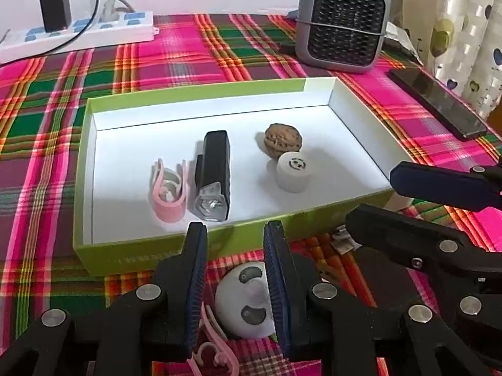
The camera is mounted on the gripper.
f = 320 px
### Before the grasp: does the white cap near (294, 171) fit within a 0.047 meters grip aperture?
yes

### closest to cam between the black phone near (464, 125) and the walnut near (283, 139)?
walnut

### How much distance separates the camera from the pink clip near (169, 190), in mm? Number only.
209

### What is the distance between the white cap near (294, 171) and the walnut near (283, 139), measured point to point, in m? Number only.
0.031

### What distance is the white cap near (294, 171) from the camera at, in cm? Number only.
22.5

